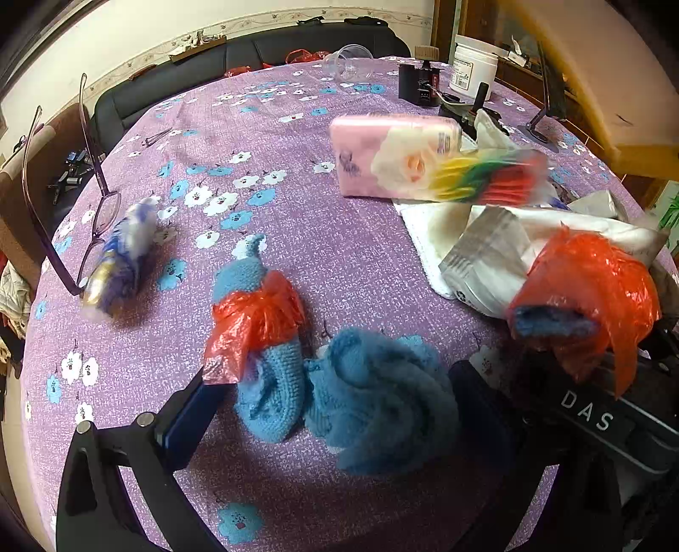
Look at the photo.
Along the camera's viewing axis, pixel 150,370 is 10.6 centimeters out.
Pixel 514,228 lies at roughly 7.7 centimeters from the camera.
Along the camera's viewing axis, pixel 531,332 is 6.5 centimeters out.
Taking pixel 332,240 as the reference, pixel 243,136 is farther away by 8.0 centimeters.
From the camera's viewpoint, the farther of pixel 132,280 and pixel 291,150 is pixel 291,150.
